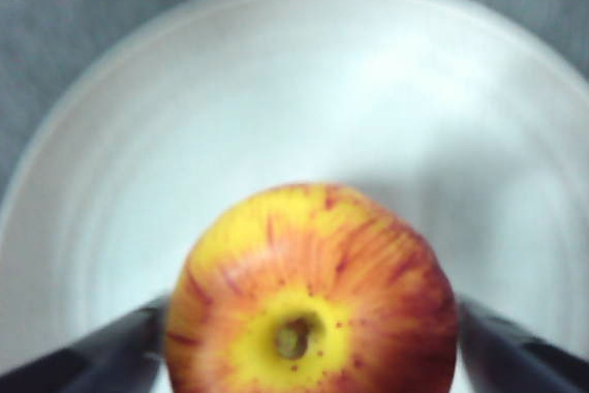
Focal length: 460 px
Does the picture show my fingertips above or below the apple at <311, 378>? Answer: Above.
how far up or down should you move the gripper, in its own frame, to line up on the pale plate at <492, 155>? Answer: 3.4 cm up.
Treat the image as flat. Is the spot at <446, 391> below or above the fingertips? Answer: Below.
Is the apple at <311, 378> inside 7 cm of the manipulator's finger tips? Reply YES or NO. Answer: YES.
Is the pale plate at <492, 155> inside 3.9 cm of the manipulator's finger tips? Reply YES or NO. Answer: NO.
